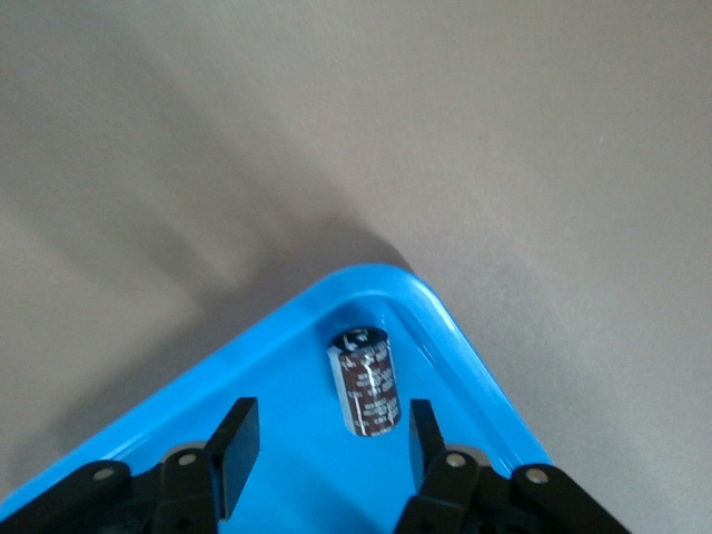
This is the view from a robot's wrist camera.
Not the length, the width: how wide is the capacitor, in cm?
2.8 cm
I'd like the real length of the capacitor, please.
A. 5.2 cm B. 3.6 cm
A. 5.2 cm
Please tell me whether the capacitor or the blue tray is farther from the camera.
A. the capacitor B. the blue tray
B. the blue tray
